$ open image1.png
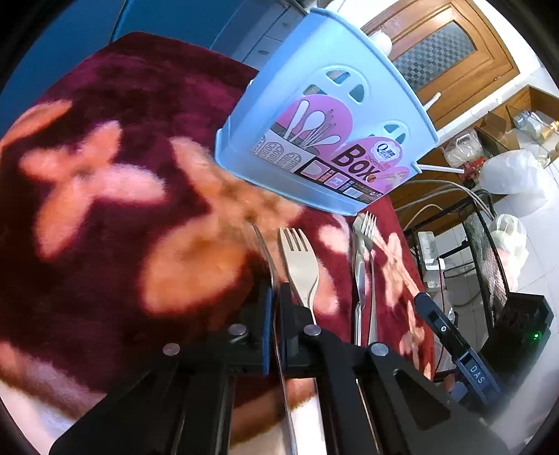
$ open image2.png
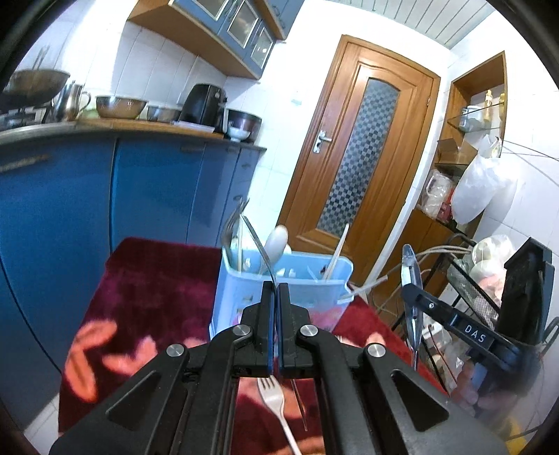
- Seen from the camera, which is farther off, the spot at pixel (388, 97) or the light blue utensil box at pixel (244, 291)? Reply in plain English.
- The more distant is the spot at pixel (388, 97).
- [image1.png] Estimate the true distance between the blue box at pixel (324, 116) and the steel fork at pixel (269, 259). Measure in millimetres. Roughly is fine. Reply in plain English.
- The distance is about 101 mm.
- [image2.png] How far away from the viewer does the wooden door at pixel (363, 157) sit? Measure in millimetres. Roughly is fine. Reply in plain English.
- 1449 mm.
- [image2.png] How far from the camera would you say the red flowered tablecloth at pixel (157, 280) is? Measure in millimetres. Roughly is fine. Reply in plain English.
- About 338 mm.
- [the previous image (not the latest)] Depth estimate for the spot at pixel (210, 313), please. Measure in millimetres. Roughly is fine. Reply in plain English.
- I'd estimate 100 mm.
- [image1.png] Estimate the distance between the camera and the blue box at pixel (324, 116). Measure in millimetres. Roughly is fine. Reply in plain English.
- Looks like 122 mm.
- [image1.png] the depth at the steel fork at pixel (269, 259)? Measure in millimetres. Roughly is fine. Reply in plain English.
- It's 140 mm away.
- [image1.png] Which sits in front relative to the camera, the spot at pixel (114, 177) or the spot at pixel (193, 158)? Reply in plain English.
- The spot at pixel (114, 177) is closer.
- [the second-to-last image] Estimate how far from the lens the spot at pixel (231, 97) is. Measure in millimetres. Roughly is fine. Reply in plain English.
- 218 mm or so.
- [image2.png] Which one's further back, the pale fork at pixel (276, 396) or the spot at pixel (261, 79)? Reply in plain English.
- The spot at pixel (261, 79) is deeper.
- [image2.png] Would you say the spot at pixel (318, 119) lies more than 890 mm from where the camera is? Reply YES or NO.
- YES
